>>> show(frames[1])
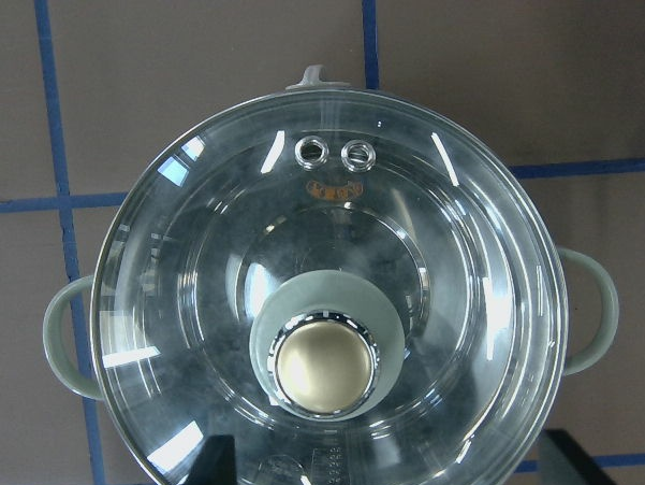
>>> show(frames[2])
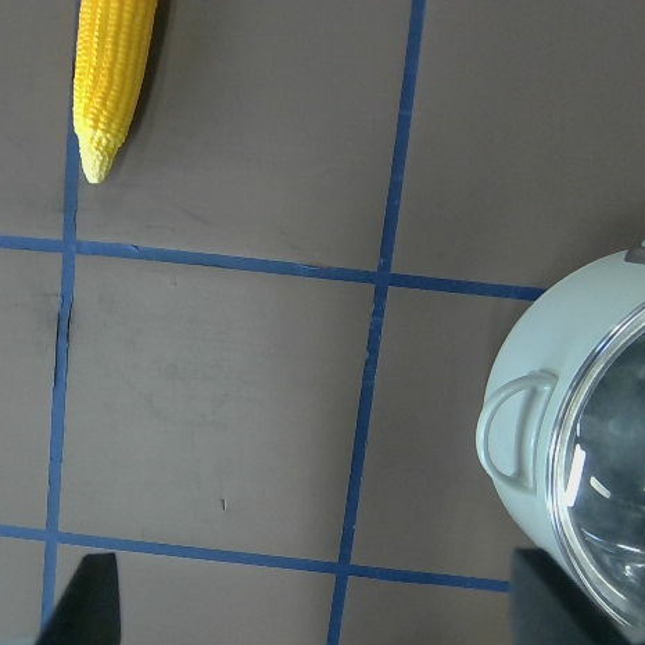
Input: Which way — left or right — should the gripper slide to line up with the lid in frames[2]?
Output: right
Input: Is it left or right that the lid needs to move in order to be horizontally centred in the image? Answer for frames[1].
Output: right
